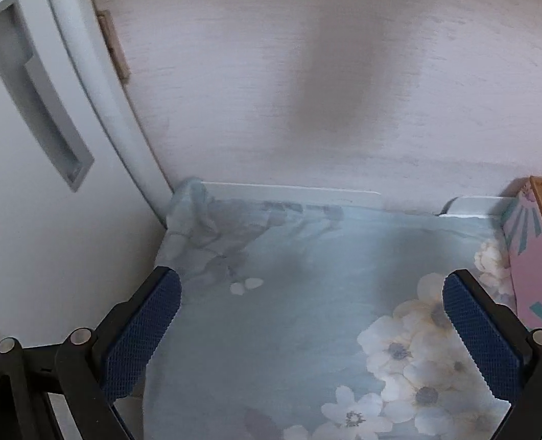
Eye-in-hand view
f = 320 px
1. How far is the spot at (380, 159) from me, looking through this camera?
35.4 cm
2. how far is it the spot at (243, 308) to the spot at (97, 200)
21.6 cm
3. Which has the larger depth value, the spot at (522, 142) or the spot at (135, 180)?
The spot at (135, 180)
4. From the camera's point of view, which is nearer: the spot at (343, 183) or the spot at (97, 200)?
The spot at (97, 200)
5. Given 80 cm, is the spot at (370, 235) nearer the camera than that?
Yes
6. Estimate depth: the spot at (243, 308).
37.7 cm
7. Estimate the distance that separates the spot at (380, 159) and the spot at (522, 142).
18.1 cm
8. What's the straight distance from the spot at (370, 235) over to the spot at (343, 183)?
8.1 cm
